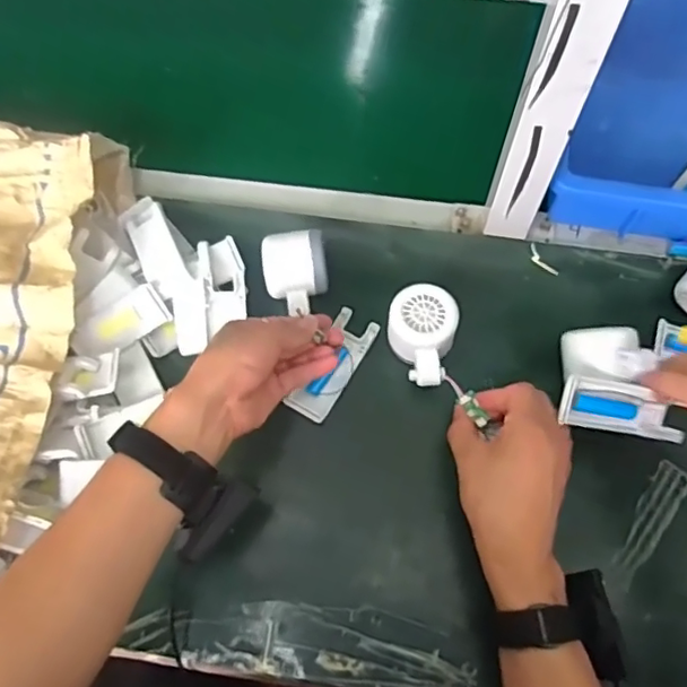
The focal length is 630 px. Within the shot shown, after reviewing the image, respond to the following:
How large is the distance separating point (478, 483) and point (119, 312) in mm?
345

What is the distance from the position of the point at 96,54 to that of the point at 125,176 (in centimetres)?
19.9

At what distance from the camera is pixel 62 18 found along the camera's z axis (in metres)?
0.708

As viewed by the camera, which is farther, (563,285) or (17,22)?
(17,22)

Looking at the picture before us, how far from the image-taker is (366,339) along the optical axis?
57.3 cm

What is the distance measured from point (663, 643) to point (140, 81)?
795mm

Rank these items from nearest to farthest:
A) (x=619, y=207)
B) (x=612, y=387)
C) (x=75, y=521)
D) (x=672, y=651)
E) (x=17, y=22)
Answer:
(x=75, y=521)
(x=612, y=387)
(x=672, y=651)
(x=619, y=207)
(x=17, y=22)

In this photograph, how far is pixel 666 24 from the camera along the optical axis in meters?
0.742

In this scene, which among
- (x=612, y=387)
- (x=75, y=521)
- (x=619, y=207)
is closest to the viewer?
(x=75, y=521)

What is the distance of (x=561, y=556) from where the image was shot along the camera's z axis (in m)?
0.506

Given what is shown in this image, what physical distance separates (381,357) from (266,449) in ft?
0.429

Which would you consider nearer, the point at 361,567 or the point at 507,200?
the point at 361,567

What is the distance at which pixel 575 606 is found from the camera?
1.415ft

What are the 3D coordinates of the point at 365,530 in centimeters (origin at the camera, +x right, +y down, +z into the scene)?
(1.8, 15.3, 51.5)

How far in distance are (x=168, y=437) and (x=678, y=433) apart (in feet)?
1.278

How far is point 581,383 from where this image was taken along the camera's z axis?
0.477 metres

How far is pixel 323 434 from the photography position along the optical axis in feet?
1.783

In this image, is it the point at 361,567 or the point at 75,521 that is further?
the point at 361,567

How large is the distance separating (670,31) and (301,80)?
468 millimetres

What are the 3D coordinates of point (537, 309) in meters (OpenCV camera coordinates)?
(0.182, -0.032, 0.591)

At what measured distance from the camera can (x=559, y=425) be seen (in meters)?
0.479

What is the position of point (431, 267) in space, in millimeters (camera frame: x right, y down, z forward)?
(85, -74, 609)

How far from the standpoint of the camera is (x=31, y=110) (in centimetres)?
73.7
